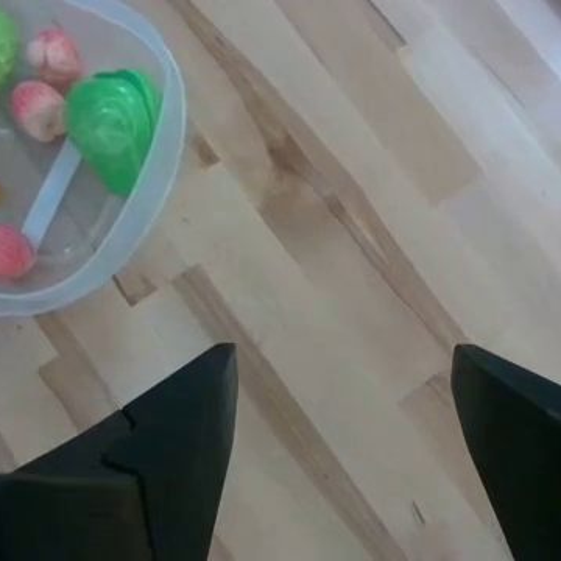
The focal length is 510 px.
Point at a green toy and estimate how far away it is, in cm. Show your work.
Pixel: (114, 102)
Edge pixels: (93, 166), (125, 70)
Span in the image = √((125 − 93)² + (166 − 70)²) = 101 px
Physical span ≈ 5.2 cm
Depth = focal length × physical span / span in the image = 510 × 5.2 / 101 = 26.3 cm
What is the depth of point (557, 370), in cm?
30.2
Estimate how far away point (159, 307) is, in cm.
28.5
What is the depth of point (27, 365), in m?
0.27
